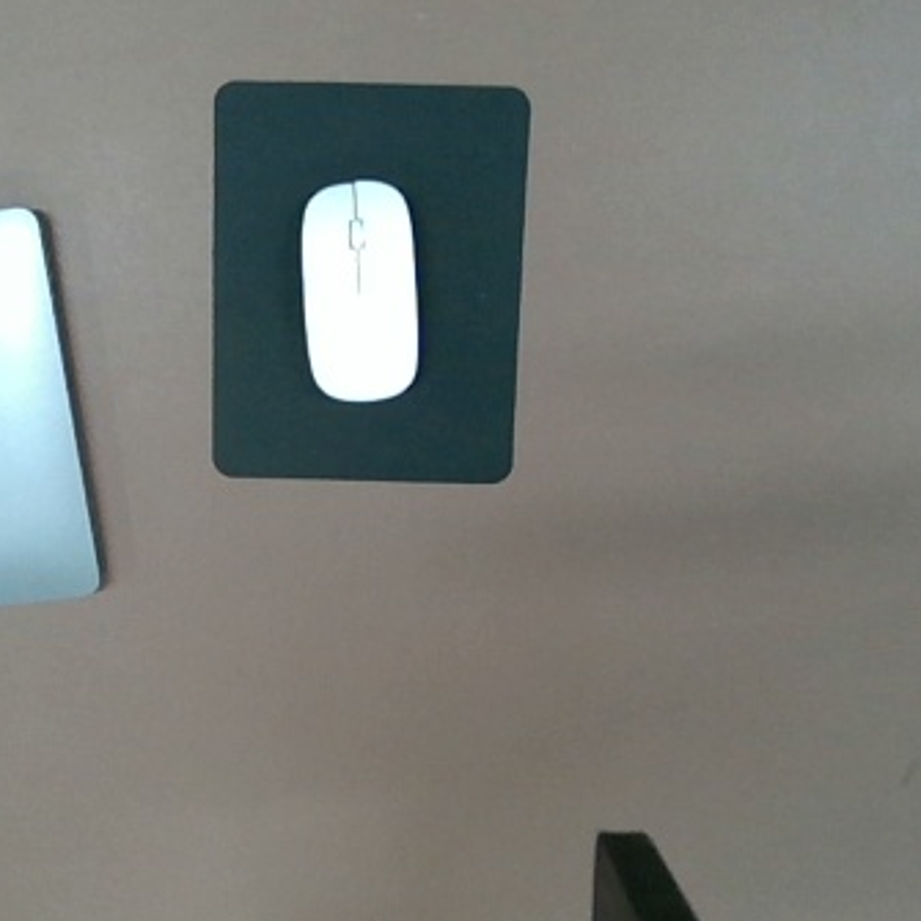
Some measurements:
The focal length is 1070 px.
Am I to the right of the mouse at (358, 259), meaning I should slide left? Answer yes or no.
No.
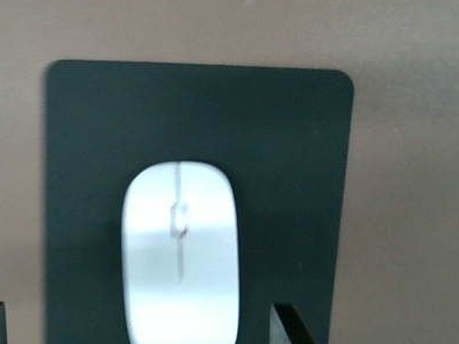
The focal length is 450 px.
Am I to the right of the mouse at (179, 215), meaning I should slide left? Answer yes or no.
No.
